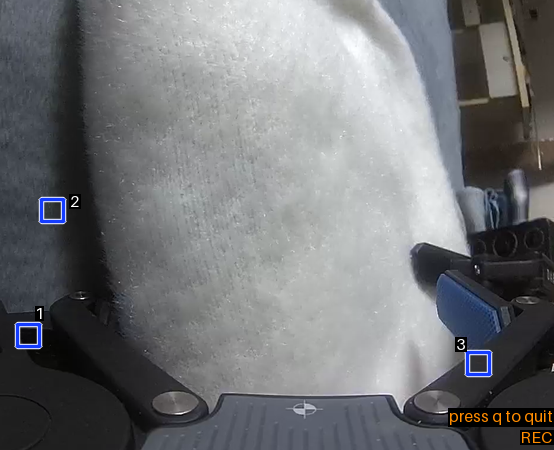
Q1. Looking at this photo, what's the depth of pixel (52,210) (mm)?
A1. 118 mm

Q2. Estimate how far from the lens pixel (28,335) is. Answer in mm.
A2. 90 mm

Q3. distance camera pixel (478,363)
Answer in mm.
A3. 77 mm

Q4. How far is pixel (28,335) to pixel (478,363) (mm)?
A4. 98 mm

